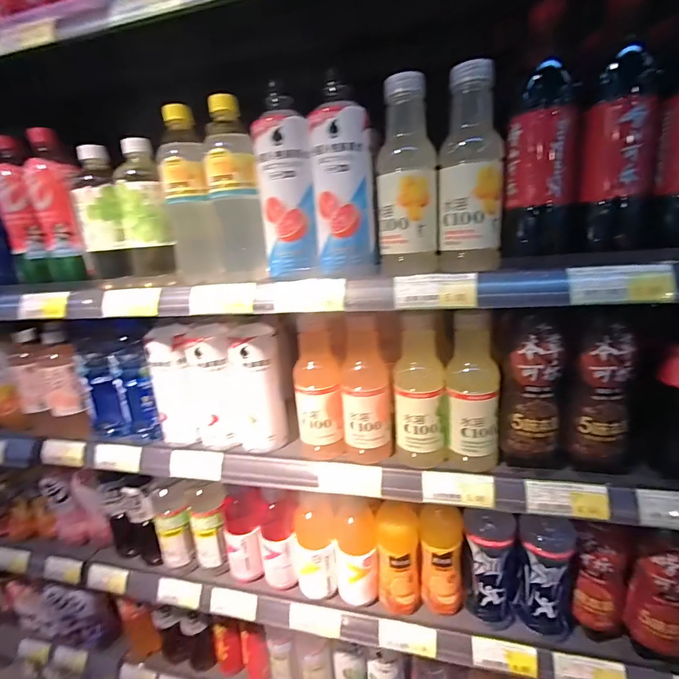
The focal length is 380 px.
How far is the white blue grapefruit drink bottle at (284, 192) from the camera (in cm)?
44.2
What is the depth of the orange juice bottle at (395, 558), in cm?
58.9
